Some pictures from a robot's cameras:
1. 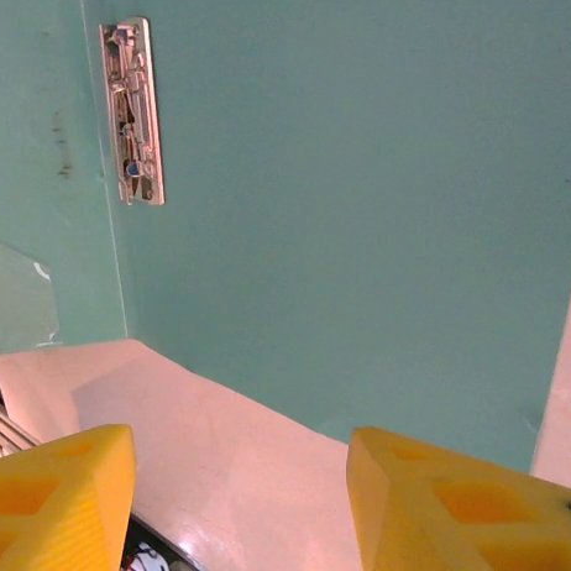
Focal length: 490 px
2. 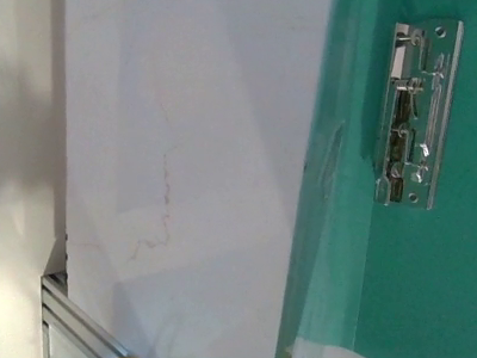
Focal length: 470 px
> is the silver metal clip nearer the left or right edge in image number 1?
left
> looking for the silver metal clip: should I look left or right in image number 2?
right
